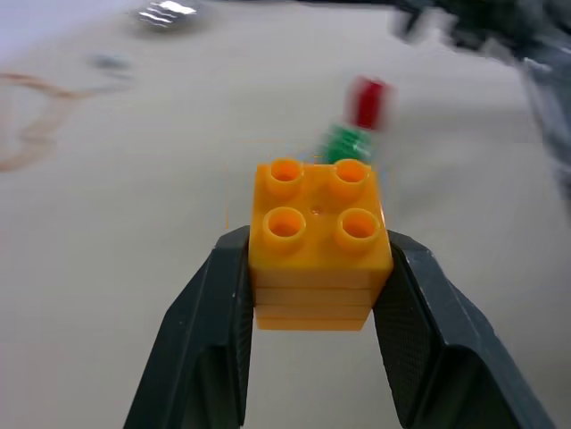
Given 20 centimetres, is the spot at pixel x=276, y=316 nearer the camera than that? yep
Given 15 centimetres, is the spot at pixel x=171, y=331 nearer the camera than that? yep
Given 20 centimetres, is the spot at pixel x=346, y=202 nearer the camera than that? yep
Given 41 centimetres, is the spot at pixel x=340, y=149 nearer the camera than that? yep
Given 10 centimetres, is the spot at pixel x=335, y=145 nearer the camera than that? nope
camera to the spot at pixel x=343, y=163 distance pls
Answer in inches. 3.6 inches
